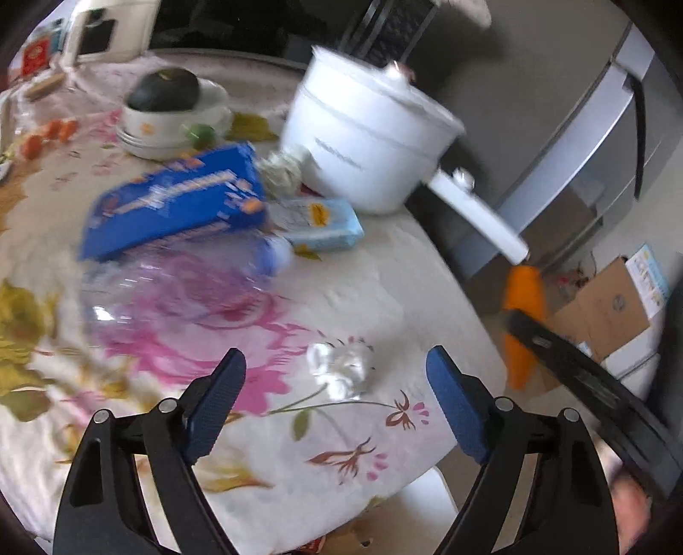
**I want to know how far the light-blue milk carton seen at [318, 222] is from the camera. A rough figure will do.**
28 cm

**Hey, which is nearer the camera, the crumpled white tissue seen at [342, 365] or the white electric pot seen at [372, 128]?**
The crumpled white tissue

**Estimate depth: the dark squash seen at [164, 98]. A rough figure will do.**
21 cm

